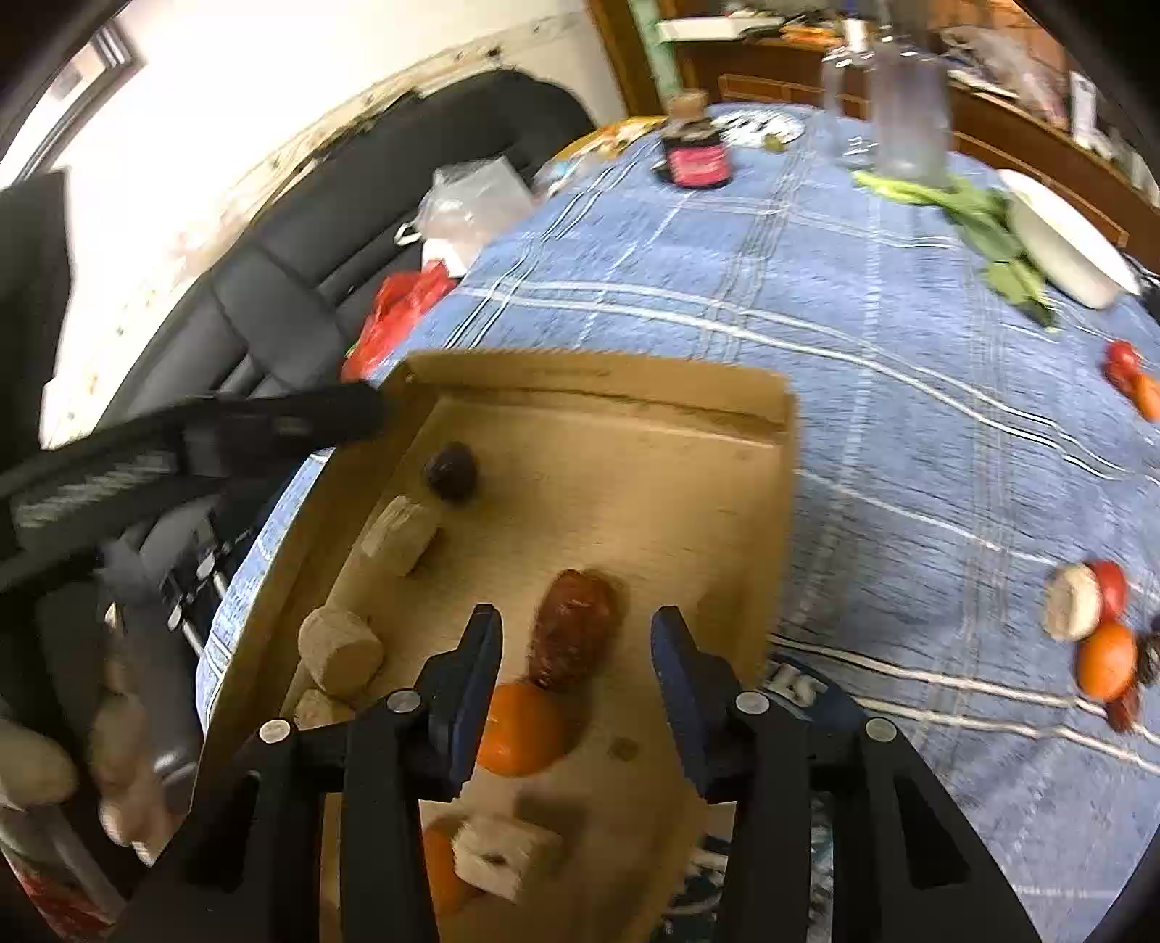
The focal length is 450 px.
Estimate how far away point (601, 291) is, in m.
0.253
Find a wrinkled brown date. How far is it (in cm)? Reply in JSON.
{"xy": [578, 610], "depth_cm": 14.4}
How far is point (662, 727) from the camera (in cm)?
13.7
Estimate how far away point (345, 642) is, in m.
0.157
